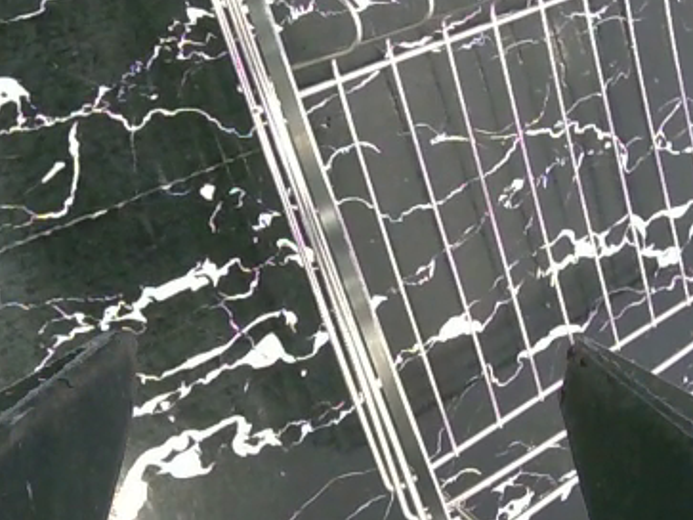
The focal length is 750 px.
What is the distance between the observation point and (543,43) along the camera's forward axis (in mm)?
406

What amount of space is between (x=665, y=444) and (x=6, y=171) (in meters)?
0.272

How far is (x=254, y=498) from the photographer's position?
14.15 inches

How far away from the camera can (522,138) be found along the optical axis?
40.6 centimetres

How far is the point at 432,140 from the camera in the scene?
0.382 meters

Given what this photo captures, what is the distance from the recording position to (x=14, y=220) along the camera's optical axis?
0.981 ft

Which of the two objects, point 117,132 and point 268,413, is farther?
point 268,413

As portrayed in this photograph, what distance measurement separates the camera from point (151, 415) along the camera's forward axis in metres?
0.333

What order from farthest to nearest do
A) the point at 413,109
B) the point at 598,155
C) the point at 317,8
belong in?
the point at 598,155
the point at 413,109
the point at 317,8

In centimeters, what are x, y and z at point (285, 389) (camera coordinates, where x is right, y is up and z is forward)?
(-2.9, -6.2, 36.0)

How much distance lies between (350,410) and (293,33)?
185 millimetres

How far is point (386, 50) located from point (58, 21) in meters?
0.150

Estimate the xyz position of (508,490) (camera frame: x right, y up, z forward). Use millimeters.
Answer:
(94, -133, 431)

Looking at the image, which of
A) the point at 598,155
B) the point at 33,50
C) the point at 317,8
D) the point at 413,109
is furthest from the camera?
the point at 598,155

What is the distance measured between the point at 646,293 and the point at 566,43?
163mm

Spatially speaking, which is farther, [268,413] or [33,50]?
[268,413]

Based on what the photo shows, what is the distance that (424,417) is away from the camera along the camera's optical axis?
39.9 centimetres

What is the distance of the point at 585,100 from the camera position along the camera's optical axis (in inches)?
16.67

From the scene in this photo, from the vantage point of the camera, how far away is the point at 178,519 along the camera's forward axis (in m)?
0.344

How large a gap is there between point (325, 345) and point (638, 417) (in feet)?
0.874

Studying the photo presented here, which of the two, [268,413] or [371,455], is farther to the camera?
[371,455]

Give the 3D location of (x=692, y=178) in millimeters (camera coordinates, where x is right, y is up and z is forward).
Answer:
(219, 52, 471)

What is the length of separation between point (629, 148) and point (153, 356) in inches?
11.73
